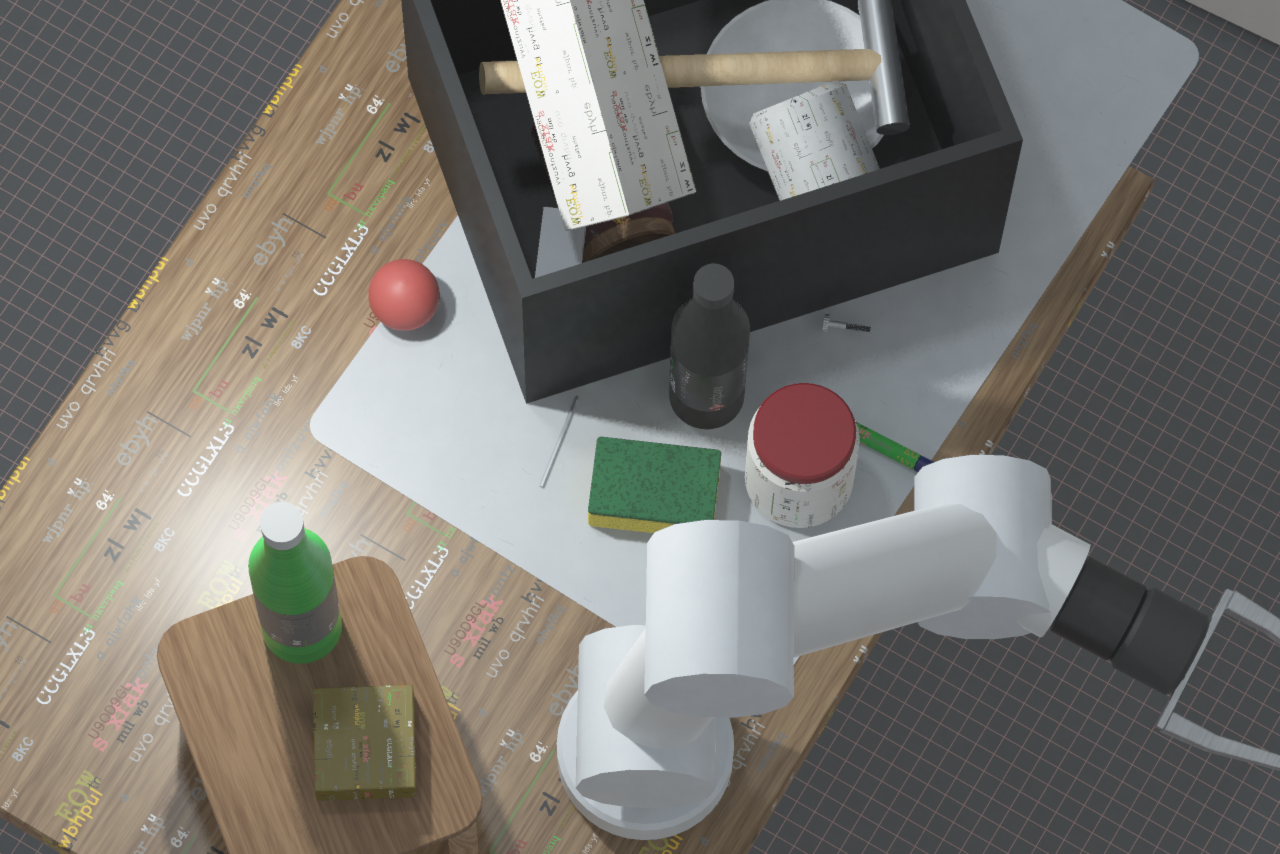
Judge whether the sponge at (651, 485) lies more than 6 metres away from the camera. No
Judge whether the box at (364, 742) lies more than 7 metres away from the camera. No
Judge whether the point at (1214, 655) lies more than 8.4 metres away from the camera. No
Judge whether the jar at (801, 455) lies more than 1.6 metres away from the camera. Yes
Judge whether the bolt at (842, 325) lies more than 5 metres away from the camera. No
